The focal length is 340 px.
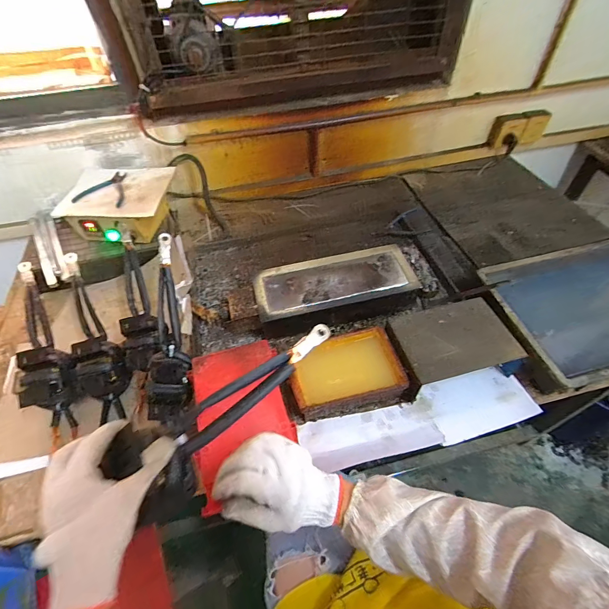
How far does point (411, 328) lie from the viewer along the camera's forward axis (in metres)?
0.632

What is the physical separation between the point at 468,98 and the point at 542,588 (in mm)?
1180

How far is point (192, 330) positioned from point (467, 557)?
0.593 metres

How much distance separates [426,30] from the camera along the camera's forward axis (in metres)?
0.872

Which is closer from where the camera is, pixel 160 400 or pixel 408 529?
pixel 408 529

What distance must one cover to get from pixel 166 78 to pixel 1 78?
1.273ft

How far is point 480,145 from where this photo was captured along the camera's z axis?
3.895ft

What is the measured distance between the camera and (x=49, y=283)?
2.562ft

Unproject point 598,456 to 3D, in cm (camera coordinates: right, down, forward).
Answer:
(98.1, 50.7, 114.4)

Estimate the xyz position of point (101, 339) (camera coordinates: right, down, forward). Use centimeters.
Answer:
(-40.4, 6.9, 68.5)

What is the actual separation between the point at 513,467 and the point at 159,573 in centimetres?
115.1

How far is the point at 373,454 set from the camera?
1.855 ft

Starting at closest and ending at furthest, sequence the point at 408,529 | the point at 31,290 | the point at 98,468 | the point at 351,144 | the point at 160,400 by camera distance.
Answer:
the point at 98,468 < the point at 408,529 < the point at 160,400 < the point at 31,290 < the point at 351,144

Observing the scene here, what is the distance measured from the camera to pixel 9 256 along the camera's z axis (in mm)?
1066

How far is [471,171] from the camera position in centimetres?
120.9

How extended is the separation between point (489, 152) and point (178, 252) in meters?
1.079

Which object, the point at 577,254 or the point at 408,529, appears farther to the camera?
the point at 577,254

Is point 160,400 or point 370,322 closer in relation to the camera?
point 160,400

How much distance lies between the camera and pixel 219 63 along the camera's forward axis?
90.9cm

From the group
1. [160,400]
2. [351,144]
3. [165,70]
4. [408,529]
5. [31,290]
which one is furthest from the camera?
[351,144]

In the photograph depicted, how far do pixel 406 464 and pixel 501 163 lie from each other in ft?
3.403

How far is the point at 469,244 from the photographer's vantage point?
1.028 m

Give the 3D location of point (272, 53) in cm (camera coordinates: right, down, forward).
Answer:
(-8.1, -63.5, 86.9)
